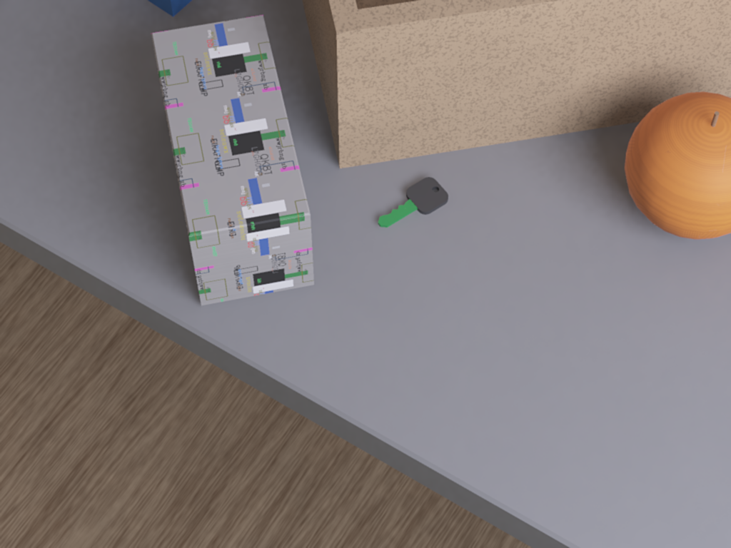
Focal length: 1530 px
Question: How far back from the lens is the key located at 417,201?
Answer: ~86.8 cm

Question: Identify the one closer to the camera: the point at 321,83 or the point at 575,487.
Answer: the point at 575,487

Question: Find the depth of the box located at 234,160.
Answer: ~79.8 cm

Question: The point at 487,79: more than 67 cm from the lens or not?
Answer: yes

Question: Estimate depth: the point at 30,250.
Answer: ~87.2 cm

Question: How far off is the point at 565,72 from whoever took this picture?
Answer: ~84.6 cm

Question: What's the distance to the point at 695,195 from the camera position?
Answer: ~80.4 cm

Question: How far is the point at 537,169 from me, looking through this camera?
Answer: ~88.3 cm

